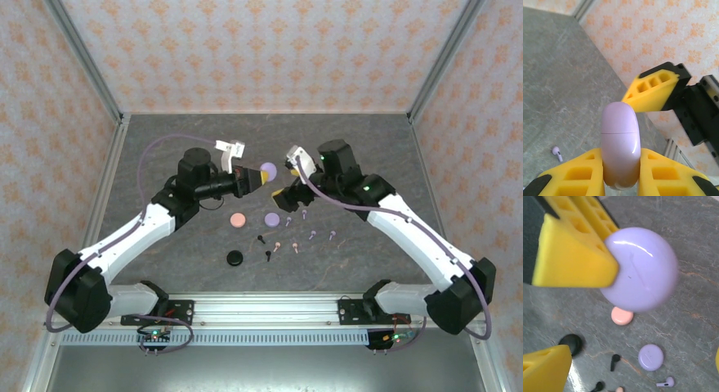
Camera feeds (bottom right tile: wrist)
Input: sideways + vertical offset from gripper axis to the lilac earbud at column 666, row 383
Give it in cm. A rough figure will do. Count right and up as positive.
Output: [4, -20]
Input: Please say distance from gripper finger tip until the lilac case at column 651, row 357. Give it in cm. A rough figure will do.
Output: 23
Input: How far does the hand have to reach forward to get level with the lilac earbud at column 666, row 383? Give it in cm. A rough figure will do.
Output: 12
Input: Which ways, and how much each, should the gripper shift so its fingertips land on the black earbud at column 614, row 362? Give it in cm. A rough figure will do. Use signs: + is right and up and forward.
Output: [-6, -19, 16]
